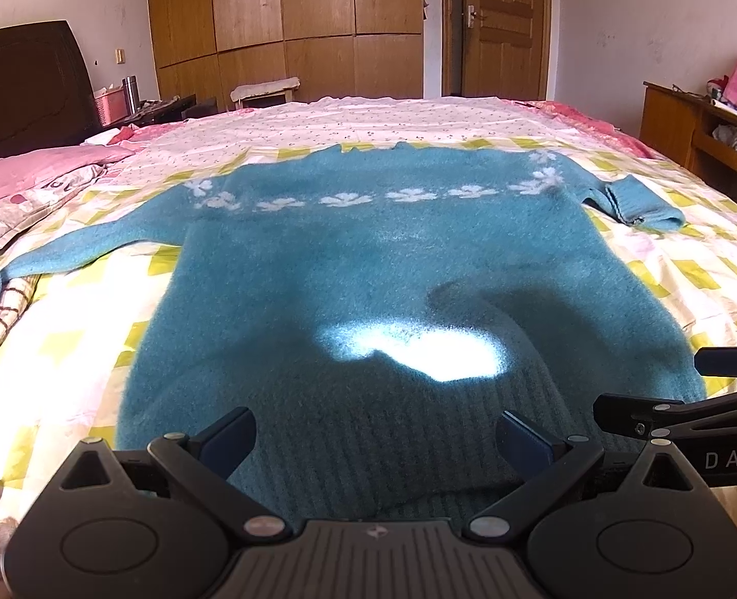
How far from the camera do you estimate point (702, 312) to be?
0.823 ft

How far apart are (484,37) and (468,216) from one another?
103.90 inches

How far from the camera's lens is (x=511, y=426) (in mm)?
119

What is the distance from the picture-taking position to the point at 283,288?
11.02 inches

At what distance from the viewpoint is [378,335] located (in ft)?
0.750

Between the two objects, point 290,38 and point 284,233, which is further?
point 290,38

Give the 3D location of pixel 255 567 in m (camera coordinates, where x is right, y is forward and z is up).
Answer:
(-0.018, 0.046, -0.041)

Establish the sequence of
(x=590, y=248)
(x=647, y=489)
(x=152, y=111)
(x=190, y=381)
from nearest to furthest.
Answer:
(x=647, y=489)
(x=190, y=381)
(x=590, y=248)
(x=152, y=111)

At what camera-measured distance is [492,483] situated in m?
0.149

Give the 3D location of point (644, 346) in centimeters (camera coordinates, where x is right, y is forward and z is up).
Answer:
(19.7, 22.1, -3.0)

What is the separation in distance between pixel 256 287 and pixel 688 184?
854 millimetres

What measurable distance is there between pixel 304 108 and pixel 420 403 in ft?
3.791

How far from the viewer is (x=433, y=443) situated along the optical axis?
6.33 inches

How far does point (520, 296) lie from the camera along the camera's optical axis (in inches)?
10.48

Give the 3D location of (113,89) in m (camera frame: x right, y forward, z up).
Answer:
(-1.060, 1.158, 0.896)

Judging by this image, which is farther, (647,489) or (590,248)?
(590,248)

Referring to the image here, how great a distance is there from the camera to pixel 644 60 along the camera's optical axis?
1489 mm

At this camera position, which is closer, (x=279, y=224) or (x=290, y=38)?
(x=279, y=224)

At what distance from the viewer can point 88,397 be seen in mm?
217

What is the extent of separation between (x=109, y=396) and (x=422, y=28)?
240.9cm

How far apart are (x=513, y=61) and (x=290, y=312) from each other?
2976 mm

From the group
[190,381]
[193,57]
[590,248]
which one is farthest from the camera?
[193,57]
